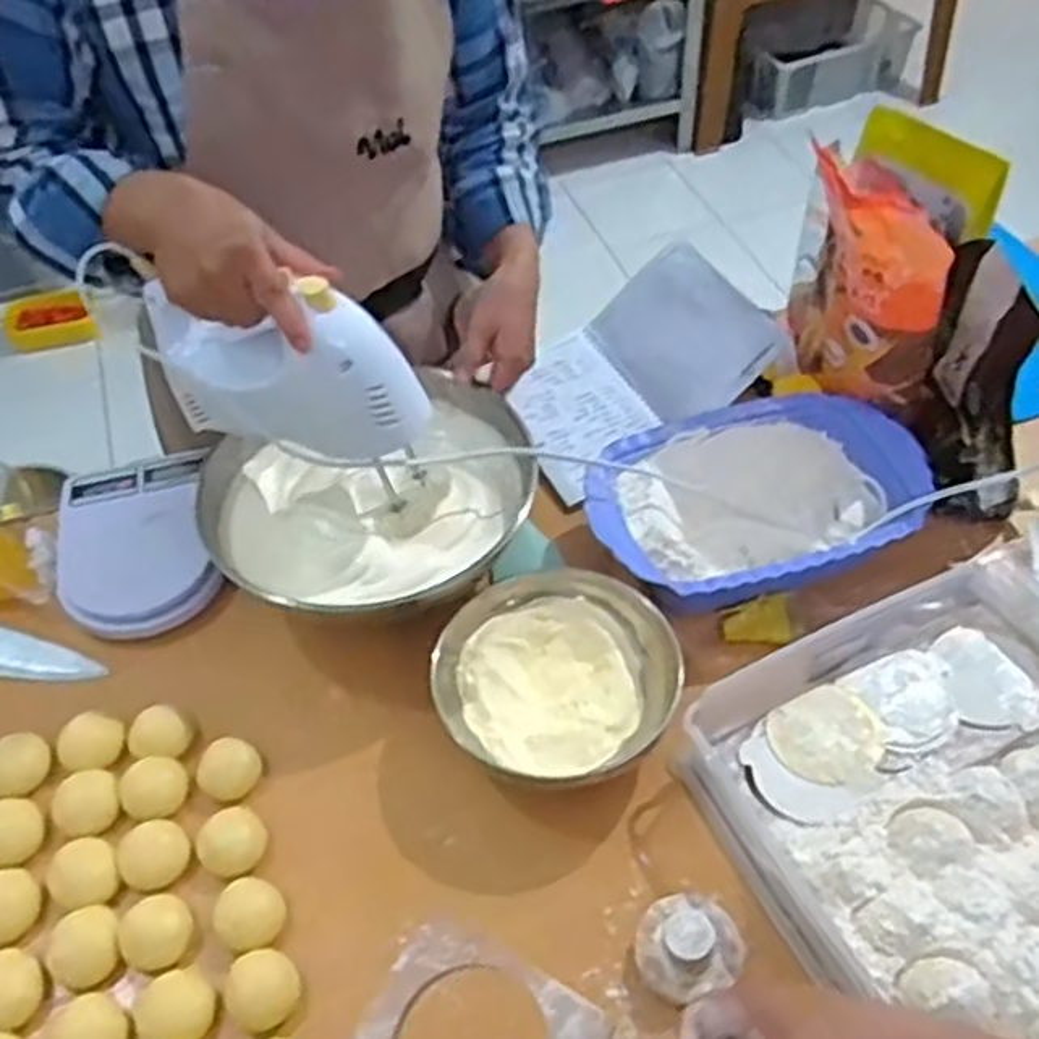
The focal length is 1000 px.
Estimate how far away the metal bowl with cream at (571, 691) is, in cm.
71.9
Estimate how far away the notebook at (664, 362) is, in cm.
94.4
